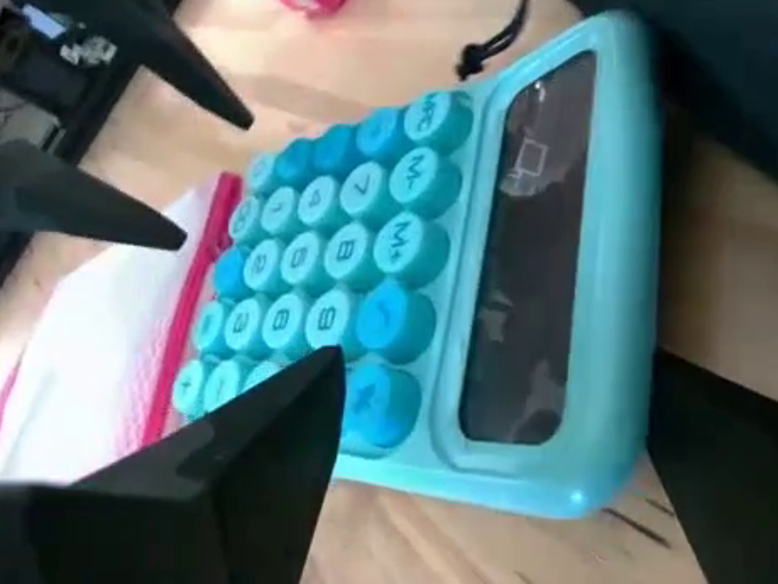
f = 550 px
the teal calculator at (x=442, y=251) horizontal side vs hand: Left
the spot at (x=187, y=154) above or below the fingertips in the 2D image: Above
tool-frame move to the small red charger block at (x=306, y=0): Left 77mm, then up 88mm, then forward 206mm
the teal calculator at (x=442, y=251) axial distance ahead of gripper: 27mm
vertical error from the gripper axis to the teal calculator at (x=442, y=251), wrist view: Up 16mm
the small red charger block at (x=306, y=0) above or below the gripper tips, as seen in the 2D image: Above
